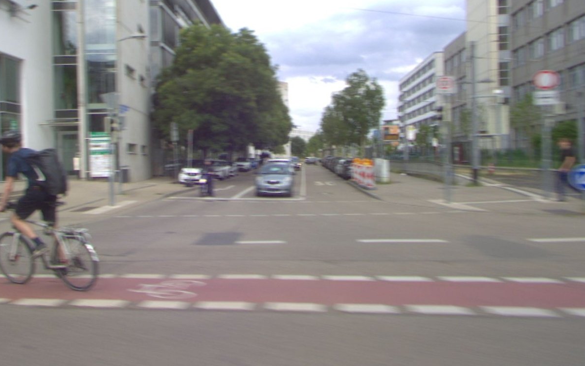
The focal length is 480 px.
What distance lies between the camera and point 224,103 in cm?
3218

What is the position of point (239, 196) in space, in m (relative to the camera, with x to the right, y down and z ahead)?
(-2.39, 0.57, 21.22)

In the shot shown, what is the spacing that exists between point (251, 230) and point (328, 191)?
44.9ft

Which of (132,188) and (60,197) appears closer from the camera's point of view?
(60,197)

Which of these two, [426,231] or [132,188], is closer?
[426,231]

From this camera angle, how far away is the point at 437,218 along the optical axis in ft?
40.8

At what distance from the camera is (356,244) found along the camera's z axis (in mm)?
8804

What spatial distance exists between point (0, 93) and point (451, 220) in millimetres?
22429

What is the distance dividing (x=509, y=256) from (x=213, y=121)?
978 inches

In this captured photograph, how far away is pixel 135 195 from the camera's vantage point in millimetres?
20085

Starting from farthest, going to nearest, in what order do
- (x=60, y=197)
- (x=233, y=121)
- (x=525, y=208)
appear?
(x=233, y=121) → (x=525, y=208) → (x=60, y=197)

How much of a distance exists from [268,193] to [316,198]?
317 centimetres

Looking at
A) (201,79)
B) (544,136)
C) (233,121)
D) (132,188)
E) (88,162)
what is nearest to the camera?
(132,188)

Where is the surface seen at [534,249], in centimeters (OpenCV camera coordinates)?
(386, 101, 842)

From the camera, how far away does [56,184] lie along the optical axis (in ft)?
17.5

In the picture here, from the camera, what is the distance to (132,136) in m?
26.9

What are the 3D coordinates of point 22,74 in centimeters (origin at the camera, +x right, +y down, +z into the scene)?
(-1467, -564, 2425)

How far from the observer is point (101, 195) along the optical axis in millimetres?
19576

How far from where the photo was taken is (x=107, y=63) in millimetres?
28644

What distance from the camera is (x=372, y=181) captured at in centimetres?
2508

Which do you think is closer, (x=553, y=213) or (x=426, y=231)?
(x=426, y=231)

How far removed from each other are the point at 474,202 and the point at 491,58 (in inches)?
2295

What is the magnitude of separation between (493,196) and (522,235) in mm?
8590
